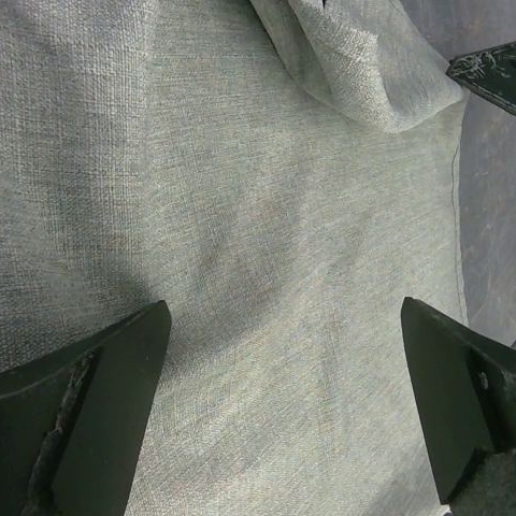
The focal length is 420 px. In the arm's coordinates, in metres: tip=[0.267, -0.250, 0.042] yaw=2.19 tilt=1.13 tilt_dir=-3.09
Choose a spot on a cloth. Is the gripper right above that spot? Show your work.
Cloth: pixel (137, 156)
Going straight down, the gripper lands at: (216, 304)
Error right in the picture: about -0.036 m
Error up in the picture: about 0.055 m
Picture right, in the arm's axes = (cos(yaw), sin(yaw)) = (cos(2.19), sin(2.19)) = (-0.580, 0.814)
Picture up, in the arm's axes = (-sin(yaw), cos(yaw)) = (-0.814, -0.580)
Move = error right * picture right + error up * picture up = -0.036 * (-0.580, 0.814) + 0.055 * (-0.814, -0.580) = (-0.024, -0.061) m
Goal = tip + move = (0.267, -0.250) + (-0.024, -0.061) = (0.243, -0.311) m
Length of the move = sqrt((-0.024)^2 + (-0.061)^2) = 0.066 m
Lined up (within 0.02 m)? 0.066 >= 0.02, so no
